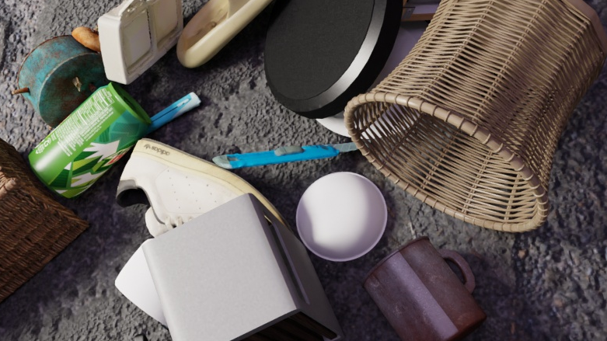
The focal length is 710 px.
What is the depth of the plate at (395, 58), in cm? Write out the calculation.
Edge pixels: (426, 23), (330, 131)
Physical span parallel to the image plane ≈ 18.2 cm
Span in the image = √((426 − 330)² + (131 − 23)²) = 144 px
Distance from the camera = focal length × physical span / span in the image = 710 × 18.2 / 144 = 89.7 cm
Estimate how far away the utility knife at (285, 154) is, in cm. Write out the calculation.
Edge pixels: (213, 162), (356, 146)
Physical span parallel to the image plane ≈ 17.0 cm
Span in the image = √((356 − 213)² + (162 − 146)²) = 144 px
Distance from the camera = focal length × physical span / span in the image = 710 × 17.0 / 144 = 83.8 cm
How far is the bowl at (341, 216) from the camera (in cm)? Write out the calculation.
Edge pixels: (295, 216), (388, 216)
Physical span parallel to the image plane ≈ 10.8 cm
Span in the image = 388 − 295 = 93 px
Distance from the camera = focal length × physical span / span in the image = 710 × 10.8 / 93 = 82.5 cm
